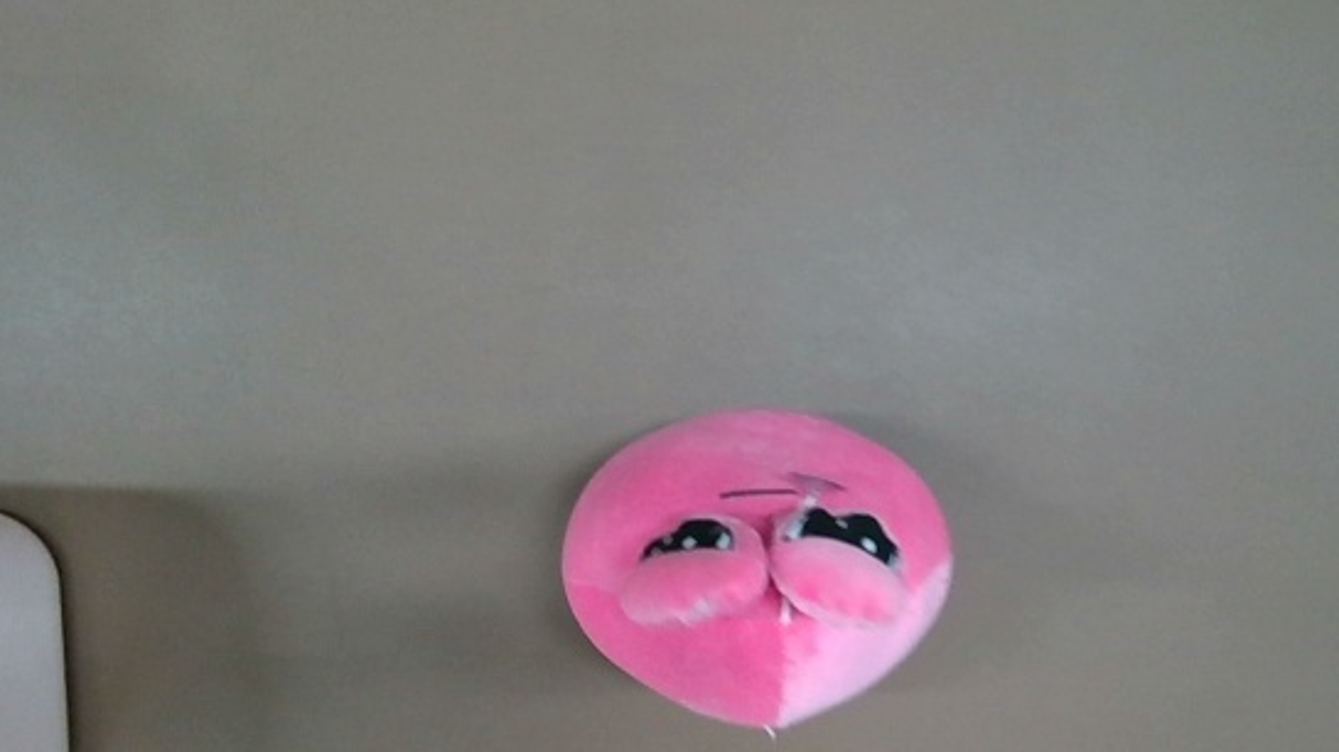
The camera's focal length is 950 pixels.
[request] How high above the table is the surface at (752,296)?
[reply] 0.0 cm
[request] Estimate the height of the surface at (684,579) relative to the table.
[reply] 18.8 cm
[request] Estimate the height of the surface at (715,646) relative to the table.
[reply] 14.1 cm
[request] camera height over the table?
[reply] 53.6 cm
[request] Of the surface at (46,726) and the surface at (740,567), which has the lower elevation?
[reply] The surface at (46,726)
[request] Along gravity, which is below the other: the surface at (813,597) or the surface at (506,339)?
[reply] The surface at (506,339)
